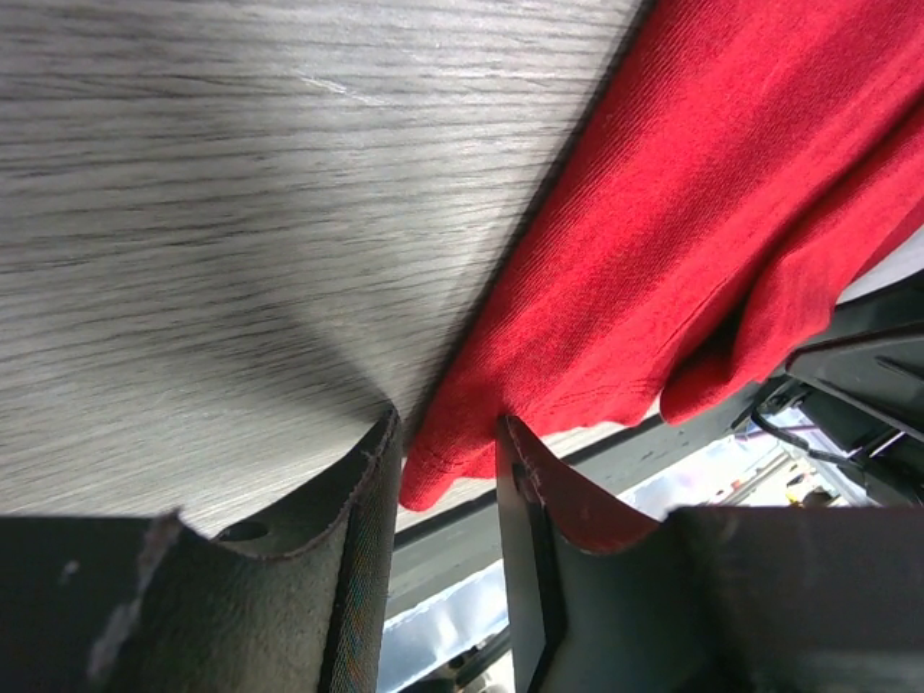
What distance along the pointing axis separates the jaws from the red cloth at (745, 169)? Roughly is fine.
Estimated 0.04 meters.
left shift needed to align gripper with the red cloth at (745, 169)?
Nope
